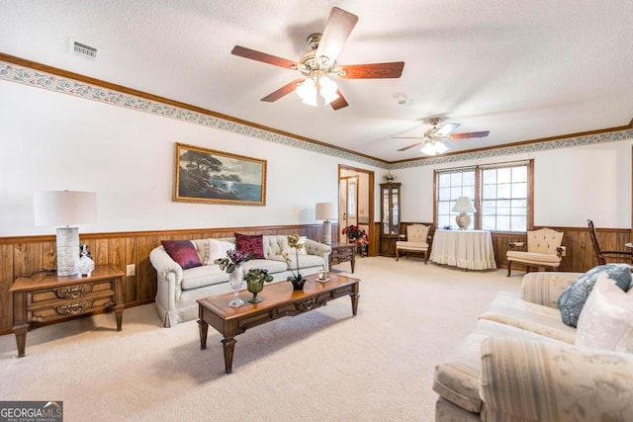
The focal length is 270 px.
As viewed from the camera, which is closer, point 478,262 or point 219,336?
point 219,336

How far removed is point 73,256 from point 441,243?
5.84 m

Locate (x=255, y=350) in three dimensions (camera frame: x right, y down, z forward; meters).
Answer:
(-0.50, 1.16, 2.20)

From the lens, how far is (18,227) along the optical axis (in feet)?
8.29

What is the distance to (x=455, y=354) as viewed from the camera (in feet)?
4.23

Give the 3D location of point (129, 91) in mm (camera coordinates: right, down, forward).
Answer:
(-2182, -1393, 3090)

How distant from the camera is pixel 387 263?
5898 mm

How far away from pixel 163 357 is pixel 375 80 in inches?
126

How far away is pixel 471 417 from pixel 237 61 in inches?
118

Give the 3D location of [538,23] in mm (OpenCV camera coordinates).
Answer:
(1630, -1379, 1948)

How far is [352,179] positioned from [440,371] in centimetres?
658

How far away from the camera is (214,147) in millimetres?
3865

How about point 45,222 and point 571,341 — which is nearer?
point 571,341

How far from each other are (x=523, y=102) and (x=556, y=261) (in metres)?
2.67

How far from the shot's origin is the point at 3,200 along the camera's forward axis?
246 cm

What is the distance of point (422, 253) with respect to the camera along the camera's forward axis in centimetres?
646

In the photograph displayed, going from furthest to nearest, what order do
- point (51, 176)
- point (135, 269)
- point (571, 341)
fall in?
point (135, 269) → point (51, 176) → point (571, 341)

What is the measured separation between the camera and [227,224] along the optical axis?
4078 mm

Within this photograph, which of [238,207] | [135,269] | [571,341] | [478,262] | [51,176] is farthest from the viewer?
[478,262]

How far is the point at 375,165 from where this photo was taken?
6.82 meters

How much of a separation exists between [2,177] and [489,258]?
6890 mm

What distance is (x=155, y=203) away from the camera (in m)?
3.35

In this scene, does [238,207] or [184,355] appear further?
[238,207]
